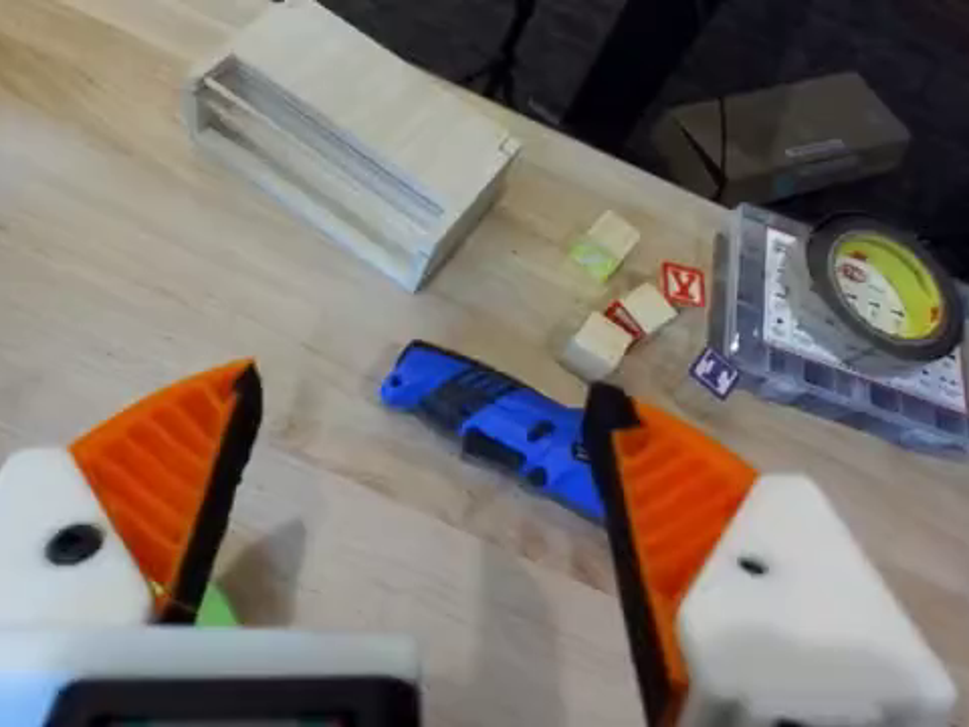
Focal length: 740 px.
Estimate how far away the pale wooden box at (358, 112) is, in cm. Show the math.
True span ≈ 12.1 cm
Opposite edges: (291, 211), (396, 57)
Span in pixels = sqrt((396 - 291)^2 + (211 - 57)^2) = 186 px
Distance = focal length * true span / span in pixels = 740 * 12.1 / 186 = 48.1 cm
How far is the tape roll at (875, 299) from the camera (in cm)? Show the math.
True span ≈ 10.7 cm
Opposite edges: (811, 235), (935, 359)
Span in pixels = sqrt((935 - 811)^2 + (359 - 235)^2) = 175 px
Distance = focal length * true span / span in pixels = 740 * 10.7 / 175 = 45.2 cm
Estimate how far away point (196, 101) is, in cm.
45.2
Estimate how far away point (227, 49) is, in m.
0.454
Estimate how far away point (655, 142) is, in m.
1.839
